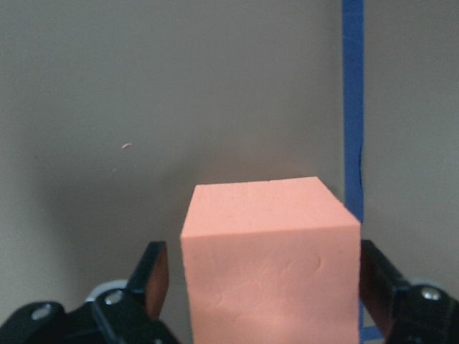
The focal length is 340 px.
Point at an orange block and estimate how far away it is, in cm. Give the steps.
Location: (271, 247)
Endpoints: (183, 260), (358, 260)
Span in the image = 358 − 183 = 175 px
Real span ≈ 6.2 cm
Distance = focal length × real span / span in the image = 340 × 6.2 / 175 = 12.0 cm
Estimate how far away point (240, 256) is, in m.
0.117
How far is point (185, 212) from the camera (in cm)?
17.6
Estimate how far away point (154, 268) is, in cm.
12.7
